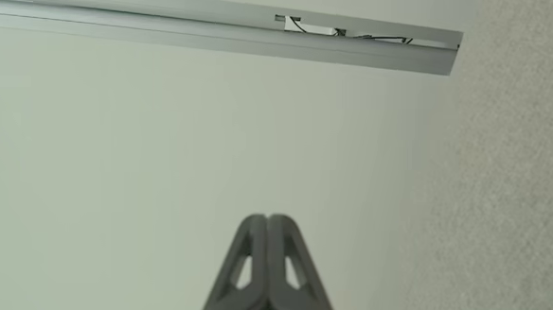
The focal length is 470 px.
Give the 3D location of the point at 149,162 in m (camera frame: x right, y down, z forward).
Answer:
(-0.216, 0.011, 0.787)

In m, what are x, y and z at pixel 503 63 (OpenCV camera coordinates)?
(0.138, -0.055, 0.286)

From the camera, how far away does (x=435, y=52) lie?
69.0 cm

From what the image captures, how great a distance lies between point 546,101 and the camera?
0.759 ft

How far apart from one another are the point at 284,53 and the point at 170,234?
0.410 metres

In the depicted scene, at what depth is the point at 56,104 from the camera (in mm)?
737

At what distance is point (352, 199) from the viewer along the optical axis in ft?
2.692

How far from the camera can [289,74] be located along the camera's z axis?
2.306 feet

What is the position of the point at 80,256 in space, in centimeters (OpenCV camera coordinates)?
(-39.1, 20.2, 90.4)

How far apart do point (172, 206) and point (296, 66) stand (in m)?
0.340

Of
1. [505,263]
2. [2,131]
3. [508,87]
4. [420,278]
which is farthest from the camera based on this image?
[2,131]

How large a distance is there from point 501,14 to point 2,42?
674 millimetres

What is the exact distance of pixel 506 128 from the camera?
0.872ft

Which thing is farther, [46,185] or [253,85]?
[46,185]

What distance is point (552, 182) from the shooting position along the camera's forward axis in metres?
0.216

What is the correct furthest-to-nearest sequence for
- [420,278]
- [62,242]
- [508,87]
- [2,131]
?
[62,242] > [2,131] > [420,278] > [508,87]

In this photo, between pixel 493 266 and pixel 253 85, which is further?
pixel 253 85

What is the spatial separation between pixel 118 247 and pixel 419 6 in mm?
675

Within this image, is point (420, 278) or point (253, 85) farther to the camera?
point (253, 85)

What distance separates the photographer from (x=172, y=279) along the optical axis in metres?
0.933

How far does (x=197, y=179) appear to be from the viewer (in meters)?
0.801

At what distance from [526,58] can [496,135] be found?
4.6cm

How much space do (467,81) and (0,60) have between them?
0.668 meters
